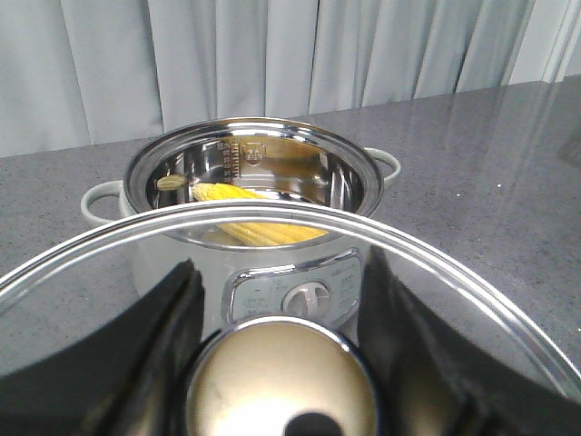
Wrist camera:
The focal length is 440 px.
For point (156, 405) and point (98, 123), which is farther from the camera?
point (98, 123)
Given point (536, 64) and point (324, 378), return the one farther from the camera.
point (536, 64)
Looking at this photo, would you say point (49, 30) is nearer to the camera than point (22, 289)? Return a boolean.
false
